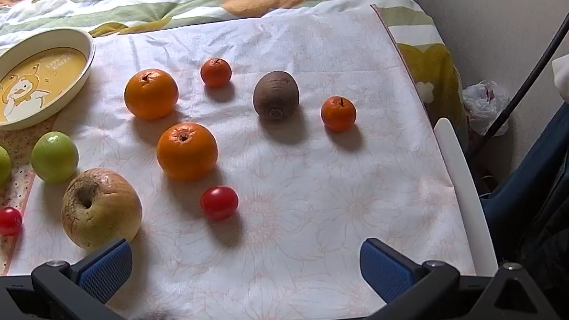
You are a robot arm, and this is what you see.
If someone pokes the right side of the tomato at pixel (218, 201) from the camera's perspective, does it slide farther or closer with respect to the large green apple at pixel (53, 155)? -> closer
From the camera's view, a person staring at the large green apple at pixel (53, 155) hears 'look at the tomato at pixel (218, 201)'. Which way do they turn, right or left? -> right
